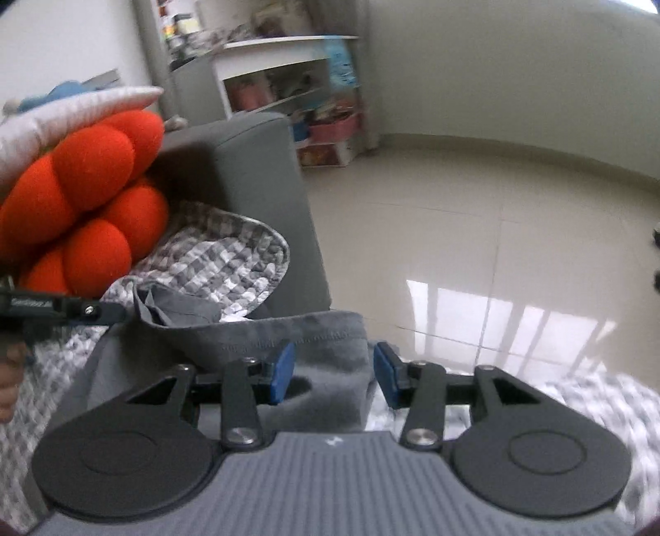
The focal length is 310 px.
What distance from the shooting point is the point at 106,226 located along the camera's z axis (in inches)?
14.36

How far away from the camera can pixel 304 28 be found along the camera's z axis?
4.415ft

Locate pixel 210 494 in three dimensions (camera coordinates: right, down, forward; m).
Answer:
(-0.020, 0.037, 0.039)

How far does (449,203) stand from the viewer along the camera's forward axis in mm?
1201

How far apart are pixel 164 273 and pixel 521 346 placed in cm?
77.4

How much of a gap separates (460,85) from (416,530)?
188.3cm

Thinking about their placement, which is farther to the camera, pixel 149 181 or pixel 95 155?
pixel 149 181

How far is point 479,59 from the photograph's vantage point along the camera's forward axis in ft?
4.024

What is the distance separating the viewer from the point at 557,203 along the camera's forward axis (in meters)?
1.060

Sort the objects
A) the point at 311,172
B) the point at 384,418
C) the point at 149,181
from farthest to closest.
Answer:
the point at 311,172 → the point at 149,181 → the point at 384,418

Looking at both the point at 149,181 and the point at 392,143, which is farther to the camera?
the point at 392,143

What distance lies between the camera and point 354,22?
129.1 cm

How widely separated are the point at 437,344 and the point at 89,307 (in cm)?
71.3

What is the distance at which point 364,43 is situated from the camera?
4.623 ft

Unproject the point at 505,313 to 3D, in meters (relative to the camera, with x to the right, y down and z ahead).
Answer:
(0.471, 0.110, 0.728)

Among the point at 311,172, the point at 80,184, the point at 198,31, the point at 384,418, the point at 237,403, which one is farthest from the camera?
the point at 311,172

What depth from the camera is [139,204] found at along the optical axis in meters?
0.407

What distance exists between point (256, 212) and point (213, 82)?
70.2cm

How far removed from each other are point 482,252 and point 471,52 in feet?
3.944

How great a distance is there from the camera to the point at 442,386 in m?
0.077

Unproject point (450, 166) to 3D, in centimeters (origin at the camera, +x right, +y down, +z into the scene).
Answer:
(63.1, -56.8, 147.5)

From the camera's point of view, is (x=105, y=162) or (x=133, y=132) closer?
(x=105, y=162)

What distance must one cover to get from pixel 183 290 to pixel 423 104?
173.3 centimetres
